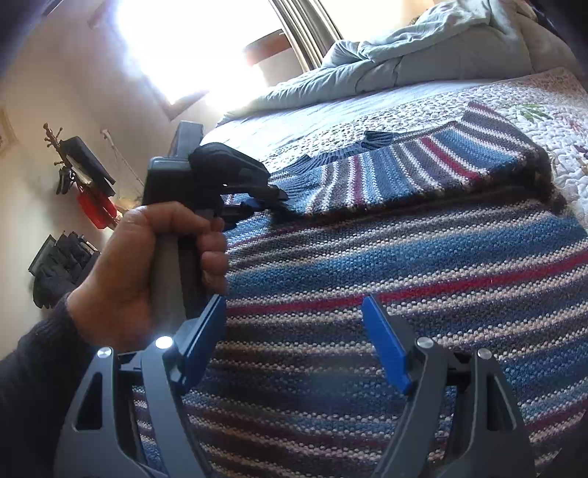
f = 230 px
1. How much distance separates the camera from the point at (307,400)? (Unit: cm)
around 12.0 cm
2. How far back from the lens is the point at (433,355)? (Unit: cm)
around 6.3 cm
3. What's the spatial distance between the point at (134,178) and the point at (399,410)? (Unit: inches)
around 119.0 in
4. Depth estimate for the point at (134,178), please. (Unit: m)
around 2.165 m
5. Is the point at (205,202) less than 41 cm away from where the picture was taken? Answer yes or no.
yes
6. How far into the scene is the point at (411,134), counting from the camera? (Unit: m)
around 0.292 m
